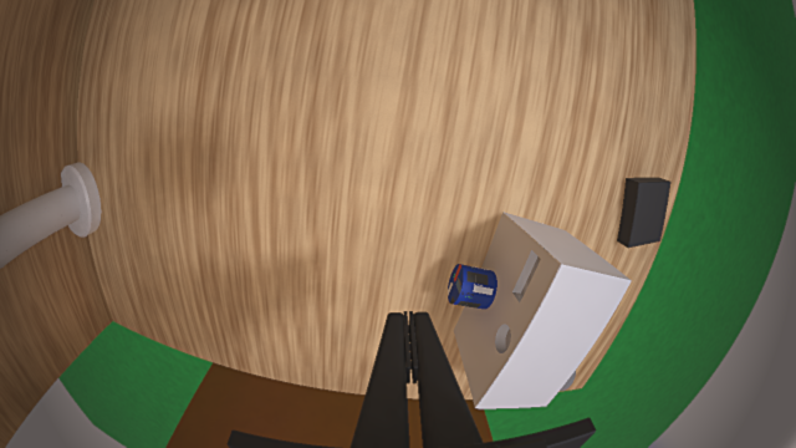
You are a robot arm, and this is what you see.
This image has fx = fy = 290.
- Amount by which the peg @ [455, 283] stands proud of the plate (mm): 29
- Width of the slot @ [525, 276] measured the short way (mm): 14
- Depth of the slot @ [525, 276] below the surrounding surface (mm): 7
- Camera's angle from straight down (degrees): 20
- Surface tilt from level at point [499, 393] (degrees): 0
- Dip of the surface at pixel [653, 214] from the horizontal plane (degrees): 0
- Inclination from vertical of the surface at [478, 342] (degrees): 0
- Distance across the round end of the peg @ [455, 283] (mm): 32
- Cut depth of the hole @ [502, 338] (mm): 9
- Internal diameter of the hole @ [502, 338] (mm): 21
